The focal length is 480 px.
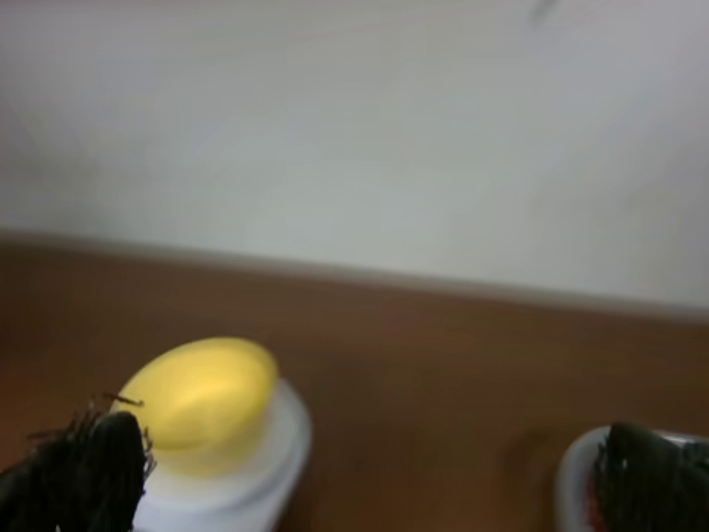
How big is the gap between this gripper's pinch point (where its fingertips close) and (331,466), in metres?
0.339

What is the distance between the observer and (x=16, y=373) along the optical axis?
0.541 metres

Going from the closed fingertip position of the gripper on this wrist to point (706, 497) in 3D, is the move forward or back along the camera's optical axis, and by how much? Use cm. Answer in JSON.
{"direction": "back", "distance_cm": 3.1}

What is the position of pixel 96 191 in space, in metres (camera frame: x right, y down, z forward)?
(-0.405, -0.118, 0.772)

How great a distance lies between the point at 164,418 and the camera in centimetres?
40.4

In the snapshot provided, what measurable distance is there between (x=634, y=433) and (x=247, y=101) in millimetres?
613

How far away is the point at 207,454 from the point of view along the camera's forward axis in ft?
1.076

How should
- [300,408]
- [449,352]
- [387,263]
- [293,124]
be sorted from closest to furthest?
[300,408]
[449,352]
[293,124]
[387,263]

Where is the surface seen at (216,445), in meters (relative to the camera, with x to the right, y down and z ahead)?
(-0.093, 0.122, 0.330)

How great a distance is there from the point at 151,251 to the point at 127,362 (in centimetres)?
27.6

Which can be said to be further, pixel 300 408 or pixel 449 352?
pixel 449 352

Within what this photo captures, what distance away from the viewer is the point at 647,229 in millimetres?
530

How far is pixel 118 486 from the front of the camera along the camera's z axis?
8.9cm

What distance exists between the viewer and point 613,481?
0.088 m

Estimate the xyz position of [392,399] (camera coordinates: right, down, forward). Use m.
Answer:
(0.037, 0.130, 0.466)

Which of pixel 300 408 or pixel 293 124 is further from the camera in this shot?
pixel 293 124

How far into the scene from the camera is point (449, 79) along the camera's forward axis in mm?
522

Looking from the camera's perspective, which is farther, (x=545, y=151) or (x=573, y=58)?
(x=545, y=151)

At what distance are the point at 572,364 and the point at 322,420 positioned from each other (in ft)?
0.863

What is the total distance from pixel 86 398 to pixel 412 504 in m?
0.346

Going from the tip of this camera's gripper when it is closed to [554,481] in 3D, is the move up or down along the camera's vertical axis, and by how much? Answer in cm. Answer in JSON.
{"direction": "down", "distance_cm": 13.8}

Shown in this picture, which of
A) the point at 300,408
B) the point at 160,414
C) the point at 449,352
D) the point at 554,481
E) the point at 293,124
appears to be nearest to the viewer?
the point at 554,481

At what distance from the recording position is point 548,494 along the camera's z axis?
0.367 m

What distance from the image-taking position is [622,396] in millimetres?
446

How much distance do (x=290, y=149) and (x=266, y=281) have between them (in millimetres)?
183

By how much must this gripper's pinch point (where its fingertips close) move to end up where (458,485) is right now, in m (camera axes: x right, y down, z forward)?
(0.080, 0.142, 0.286)
